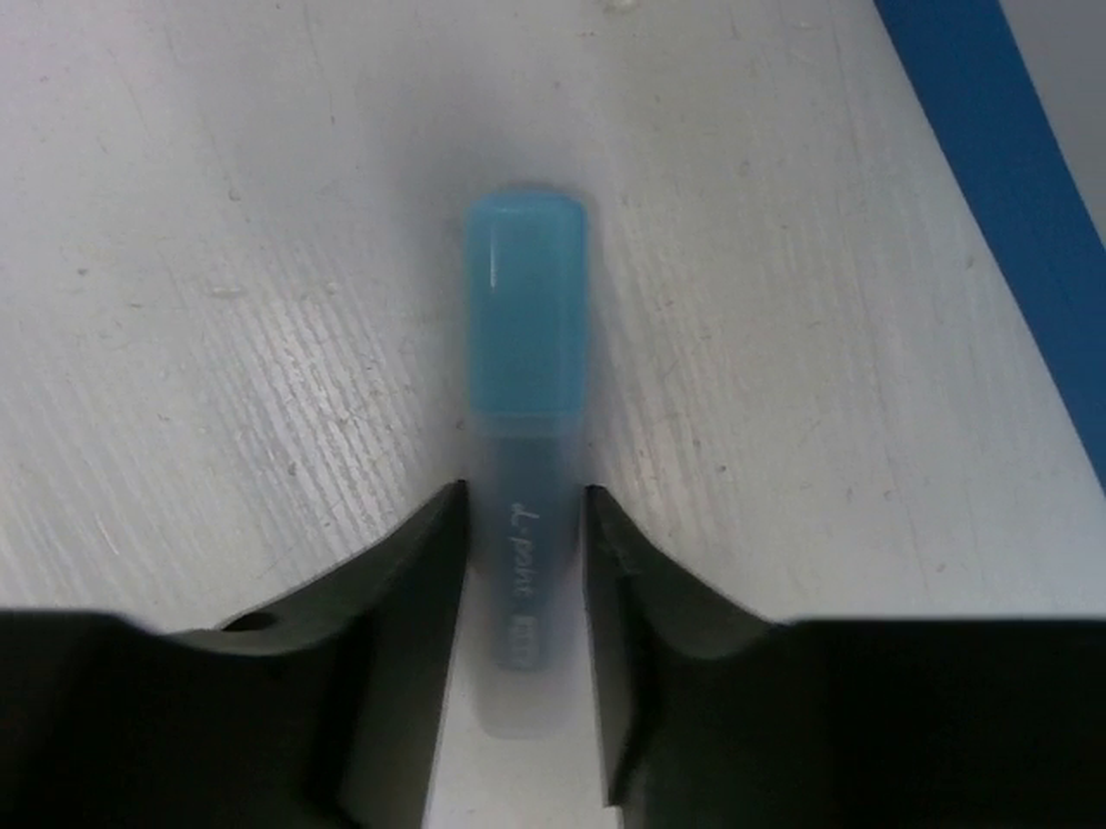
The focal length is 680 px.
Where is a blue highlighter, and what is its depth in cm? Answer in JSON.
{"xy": [524, 234], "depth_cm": 12.6}
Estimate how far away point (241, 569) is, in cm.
15.2
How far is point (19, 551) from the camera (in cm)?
14.7
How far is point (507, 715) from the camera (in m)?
0.163
